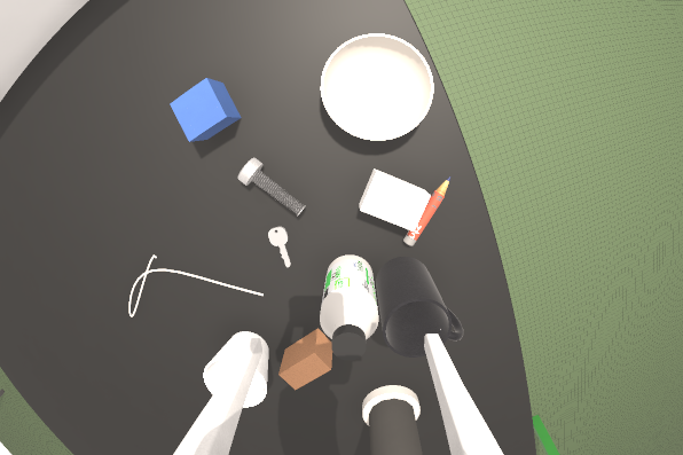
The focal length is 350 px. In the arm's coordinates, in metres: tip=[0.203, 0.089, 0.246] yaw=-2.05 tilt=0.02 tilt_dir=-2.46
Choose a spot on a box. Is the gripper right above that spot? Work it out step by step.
Box: pixel (306, 359)
Where the gripper would land: (348, 208)
Gap right in the image ≈ -0.058 m
Gap up in the image ≈ -0.169 m
Image right, in the arm's axes = (cos(yaw), sin(yaw)) = (cos(-2.05), sin(-2.05)) = (-0.461, -0.887)
Image up, in the arm's axes = (-sin(yaw), cos(yaw)) = (0.887, -0.461)
Move = gap right * image right + gap up * image up = -0.058 * (-0.461, -0.887) + (-0.169) * (0.887, -0.461) = (-0.123, 0.129) m
Goal = tip + move = (0.203, 0.089) + (-0.123, 0.129) = (0.080, 0.218) m
Length of the move = sqrt((-0.123)^2 + 0.129^2) = 0.178 m
Lined up (within 0.02 m)? 0.178 >= 0.02, so no
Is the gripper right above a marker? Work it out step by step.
Marker: pixel (428, 214)
Where the gripper would land: (348, 208)
Gap right in the image ≈ 0.091 m
Gap up in the image ≈ -0.007 m
Image right, in the arm's axes = (cos(yaw), sin(yaw)) = (cos(-2.05), sin(-2.05)) = (-0.461, -0.887)
Image up, in the arm's axes = (-sin(yaw), cos(yaw)) = (0.887, -0.461)
Move = gap right * image right + gap up * image up = 0.091 * (-0.461, -0.887) + (-0.007) * (0.887, -0.461) = (-0.048, -0.077) m
Goal = tip + move = (0.203, 0.089) + (-0.048, -0.077) = (0.155, 0.012) m
Length of the move = sqrt((-0.048)^2 + (-0.077)^2) = 0.091 m
Lined up (within 0.02 m)? 0.091 >= 0.02, so no
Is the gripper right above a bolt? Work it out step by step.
Bolt: pixel (268, 185)
Where the gripper would land: (348, 208)
Gap right in the image ≈ -0.084 m
Gap up in the image ≈ 0.036 m
Image right, in the arm's axes = (cos(yaw), sin(yaw)) = (cos(-2.05), sin(-2.05)) = (-0.461, -0.887)
Image up, in the arm's axes = (-sin(yaw), cos(yaw)) = (0.887, -0.461)
Move = gap right * image right + gap up * image up = -0.084 * (-0.461, -0.887) + 0.036 * (0.887, -0.461) = (0.071, 0.058) m
Goal = tip + move = (0.203, 0.089) + (0.071, 0.058) = (0.274, 0.147) m
Length of the move = sqrt(0.071^2 + 0.058^2) = 0.092 m
Lined up (within 0.02 m)? 0.092 >= 0.02, so no
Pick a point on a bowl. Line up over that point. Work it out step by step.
Bowl: pixel (377, 86)
Where the gripper would land: (348, 208)
Gap right in the image ≈ 0.037 m
Gap up in the image ≈ 0.139 m
Image right, in the arm's axes = (cos(yaw), sin(yaw)) = (cos(-2.05), sin(-2.05)) = (-0.461, -0.887)
Image up, in the arm's axes = (-sin(yaw), cos(yaw)) = (0.887, -0.461)
Move = gap right * image right + gap up * image up = 0.037 * (-0.461, -0.887) + 0.139 * (0.887, -0.461) = (0.106, -0.097) m
Goal = tip + move = (0.203, 0.089) + (0.106, -0.097) = (0.309, -0.008) m
Length of the move = sqrt(0.106^2 + (-0.097)^2) = 0.144 m
Lined up to begin with (within 0.02 m)? 0.144 >= 0.02, so no
